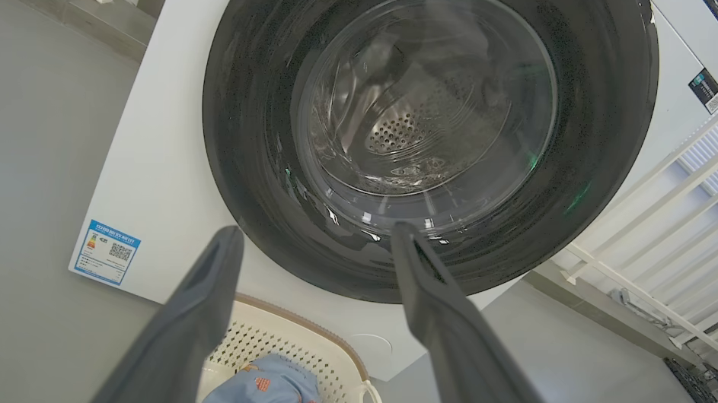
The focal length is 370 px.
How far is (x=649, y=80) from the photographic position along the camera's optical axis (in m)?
0.381

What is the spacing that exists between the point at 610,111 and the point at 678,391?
2.216 meters

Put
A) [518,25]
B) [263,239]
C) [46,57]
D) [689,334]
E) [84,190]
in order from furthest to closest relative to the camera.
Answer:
[689,334], [46,57], [84,190], [263,239], [518,25]

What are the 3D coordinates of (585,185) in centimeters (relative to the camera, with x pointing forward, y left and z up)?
(46.9, -27.0, 1.9)

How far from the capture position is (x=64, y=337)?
469mm

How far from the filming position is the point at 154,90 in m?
0.373

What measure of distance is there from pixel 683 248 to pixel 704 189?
0.331 m

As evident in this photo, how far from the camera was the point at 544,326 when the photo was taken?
4.829 ft

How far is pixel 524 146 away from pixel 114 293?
2.021 ft

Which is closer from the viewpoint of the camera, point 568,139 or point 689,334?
point 568,139

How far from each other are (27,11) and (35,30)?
109 mm

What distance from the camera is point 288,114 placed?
15.88 inches

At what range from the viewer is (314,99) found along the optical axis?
0.416 metres

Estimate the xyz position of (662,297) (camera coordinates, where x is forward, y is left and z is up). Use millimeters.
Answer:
(2027, -1538, -488)

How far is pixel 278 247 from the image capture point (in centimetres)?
47.2

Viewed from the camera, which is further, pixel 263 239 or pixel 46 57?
pixel 46 57

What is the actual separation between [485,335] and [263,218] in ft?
1.274

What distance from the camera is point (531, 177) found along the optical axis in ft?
1.556

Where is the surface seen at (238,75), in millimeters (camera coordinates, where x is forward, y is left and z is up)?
(349, 117, 122)

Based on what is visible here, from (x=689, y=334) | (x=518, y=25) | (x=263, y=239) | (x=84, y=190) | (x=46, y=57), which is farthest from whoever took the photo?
(x=689, y=334)

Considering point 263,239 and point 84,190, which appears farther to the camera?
point 84,190

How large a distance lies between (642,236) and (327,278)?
5.870ft

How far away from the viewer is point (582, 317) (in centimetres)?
178.2
